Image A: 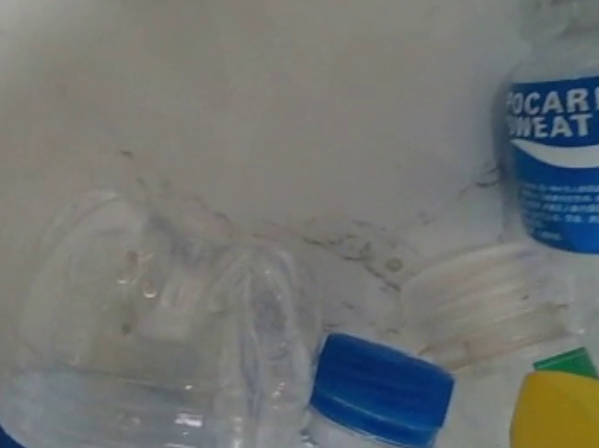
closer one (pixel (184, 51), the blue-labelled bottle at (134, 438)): The blue-labelled bottle at (134, 438)
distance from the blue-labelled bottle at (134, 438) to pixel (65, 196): 6 centimetres
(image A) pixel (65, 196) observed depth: 16 centimetres
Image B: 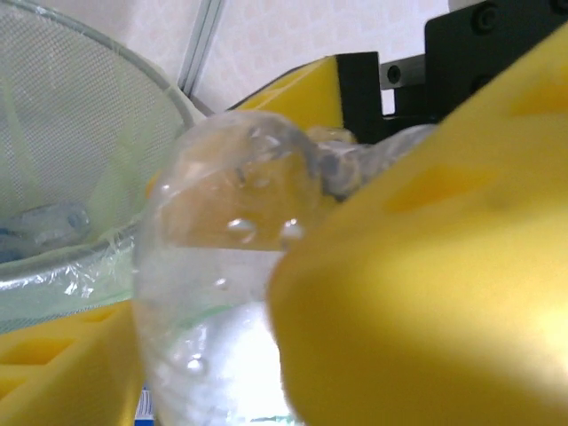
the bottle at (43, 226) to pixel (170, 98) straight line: 24 centimetres
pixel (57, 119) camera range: 33 centimetres
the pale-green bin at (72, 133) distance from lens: 33 centimetres
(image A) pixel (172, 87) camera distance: 17 centimetres
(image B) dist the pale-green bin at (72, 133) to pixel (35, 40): 8 centimetres
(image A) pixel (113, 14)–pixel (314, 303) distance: 9 centimetres
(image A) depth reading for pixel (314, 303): 19 centimetres
